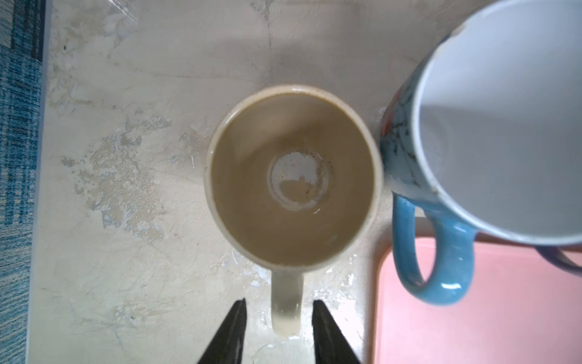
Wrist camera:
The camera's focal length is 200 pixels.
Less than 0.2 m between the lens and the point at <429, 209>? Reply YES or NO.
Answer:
YES.
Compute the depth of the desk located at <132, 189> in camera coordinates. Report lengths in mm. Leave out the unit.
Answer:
210
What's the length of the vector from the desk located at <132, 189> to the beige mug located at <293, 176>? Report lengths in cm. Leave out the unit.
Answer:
16.5
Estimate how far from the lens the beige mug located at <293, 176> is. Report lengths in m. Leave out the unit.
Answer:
0.182
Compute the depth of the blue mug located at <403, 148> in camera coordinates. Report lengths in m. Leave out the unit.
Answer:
0.083
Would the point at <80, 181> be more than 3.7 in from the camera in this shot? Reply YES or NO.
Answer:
YES.
